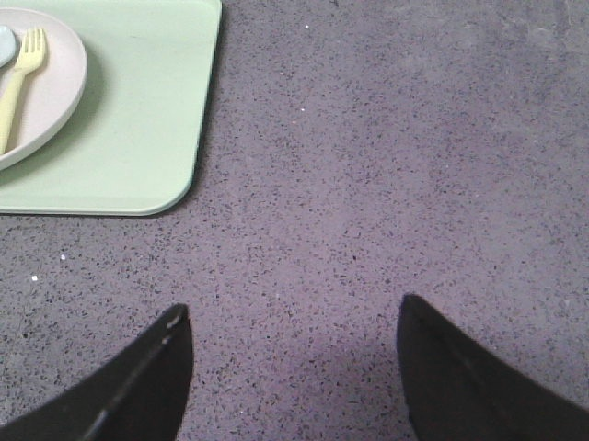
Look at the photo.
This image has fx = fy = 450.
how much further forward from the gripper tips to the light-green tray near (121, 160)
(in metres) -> ~0.248 m
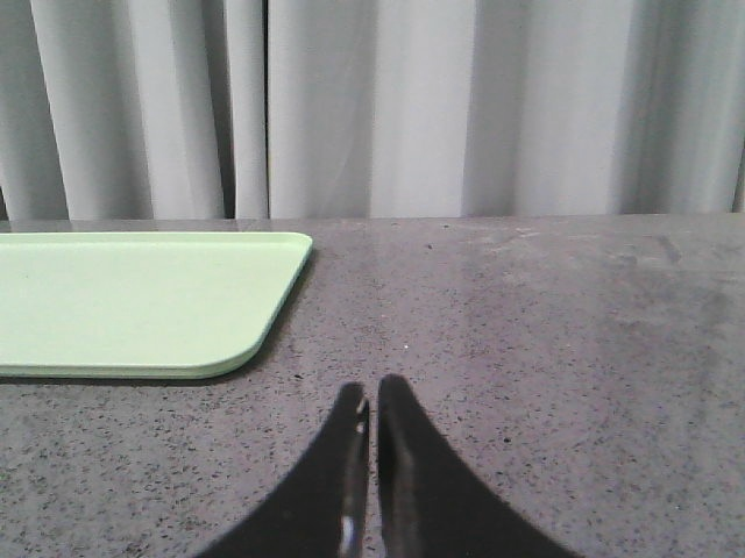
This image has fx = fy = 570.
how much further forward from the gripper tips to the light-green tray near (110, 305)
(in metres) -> ~0.298 m
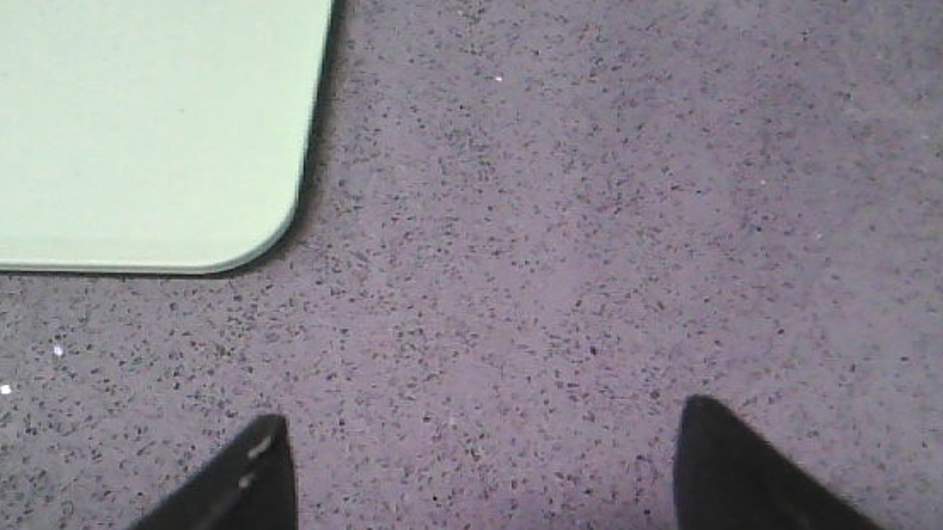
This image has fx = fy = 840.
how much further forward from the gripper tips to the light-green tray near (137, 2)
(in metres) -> ~0.332 m
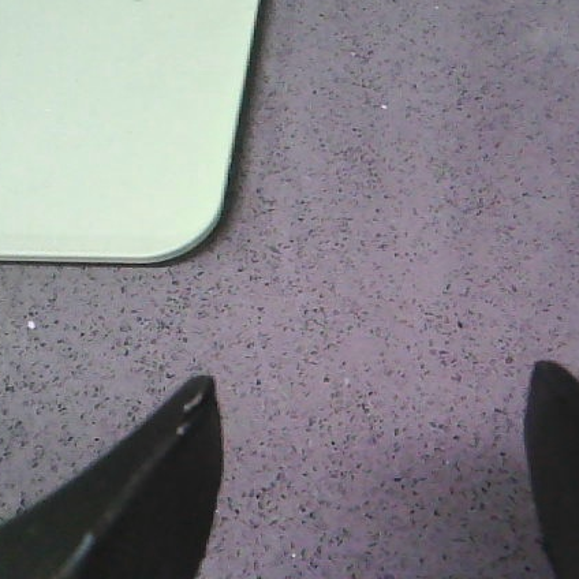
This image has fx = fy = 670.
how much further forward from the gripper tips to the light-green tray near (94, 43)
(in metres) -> ~0.334 m
